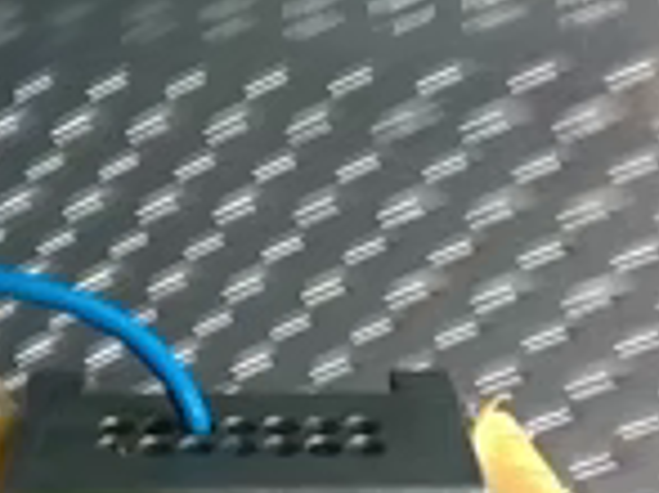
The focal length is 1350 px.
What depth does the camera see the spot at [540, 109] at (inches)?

11.6 inches, roughly.

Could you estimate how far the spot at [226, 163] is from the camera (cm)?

The camera is 31.8 centimetres from the spot at [226, 163].

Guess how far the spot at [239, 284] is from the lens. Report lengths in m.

I'd say 0.326 metres.

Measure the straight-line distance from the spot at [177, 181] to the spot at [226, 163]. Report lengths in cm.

Best guess: 1.4 centimetres.

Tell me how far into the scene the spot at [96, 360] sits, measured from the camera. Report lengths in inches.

The spot at [96, 360] sits about 13.5 inches away.

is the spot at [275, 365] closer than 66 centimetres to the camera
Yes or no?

Yes

